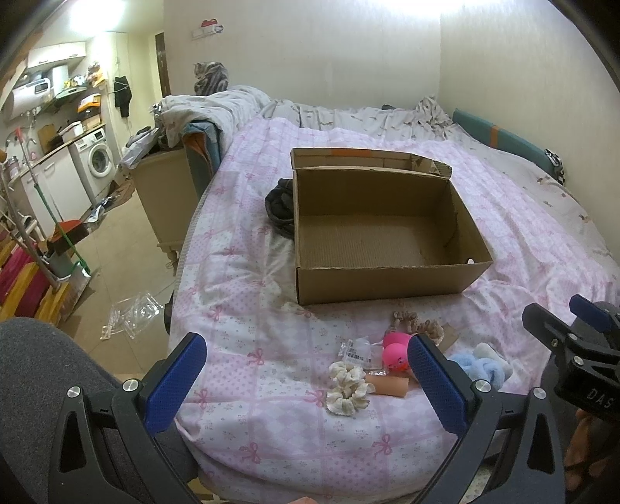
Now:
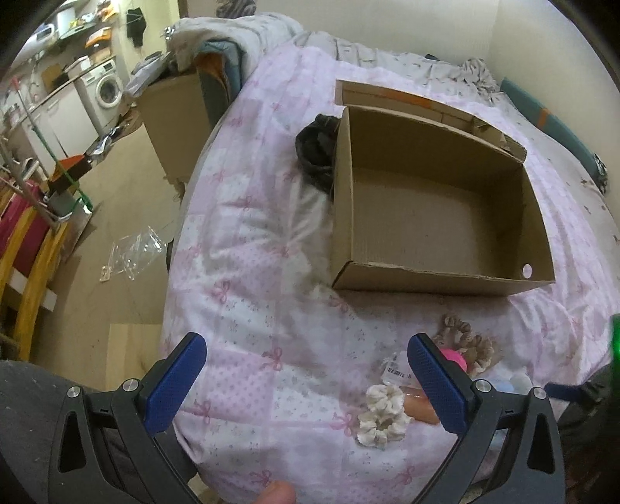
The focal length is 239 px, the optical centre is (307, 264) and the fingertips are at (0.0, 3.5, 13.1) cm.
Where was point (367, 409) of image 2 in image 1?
[334, 386]
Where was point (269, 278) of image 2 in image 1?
[250, 299]
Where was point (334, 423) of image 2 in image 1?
[307, 398]
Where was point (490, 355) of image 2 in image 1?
[441, 334]
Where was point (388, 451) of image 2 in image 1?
[359, 420]
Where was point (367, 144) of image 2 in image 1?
[316, 195]
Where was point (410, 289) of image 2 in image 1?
[364, 297]
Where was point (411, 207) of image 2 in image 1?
[360, 238]
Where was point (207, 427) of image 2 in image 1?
[204, 410]
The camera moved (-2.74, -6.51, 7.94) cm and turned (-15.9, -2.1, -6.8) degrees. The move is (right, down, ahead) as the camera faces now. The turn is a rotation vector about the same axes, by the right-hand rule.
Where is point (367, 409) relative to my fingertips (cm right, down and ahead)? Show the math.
Same point in image 1: (334, 386)
Lens distortion: too large to triangulate
Depth by eye: about 18.8 cm
Right of the camera: about 5.6 cm
Down from the camera: about 13.6 cm
From the fingertips = (right, down, depth) - fingertips = (5.6, 13.6, 18.8) - (0.0, 3.5, 13.1) = (5.6, 10.1, 5.7) cm
Is that point where the fingertips would close? no
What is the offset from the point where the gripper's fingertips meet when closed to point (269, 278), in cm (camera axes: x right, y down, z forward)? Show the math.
Same point in image 1: (250, 299)
Lens distortion: small
Corrected for the turn = (250, 299) rotated by (15.9, 2.1, 6.8) degrees = (259, 226)
Shift in y = 226 - 278 = -52 px
Pixels from centre = 226 - 264 = -38 px
Depth = (focal length * move down - pixels from centre * move ahead) / shift = (239 * (-6.51) - (-38) * 7.94) / (-52) = (-1555.89 - (-301.72)) / (-52) = -1254.17 / (-52) = 24.1 cm
Right of the camera = (x - centre x) * depth / focal length = (269 - 307) * 24.1 / 239 = -3.8 cm
Down from the camera = (y - centre y) * depth / focal length = (278 - 264) * 24.1 / 239 = 1.4 cm
From the fingertips = (right, down, depth) - fingertips = (-3.8, 1.4, 24.1) - (0.0, 3.5, 13.1) = (-3.8, -2.1, 11.0) cm
Is that point where the fingertips would close? no
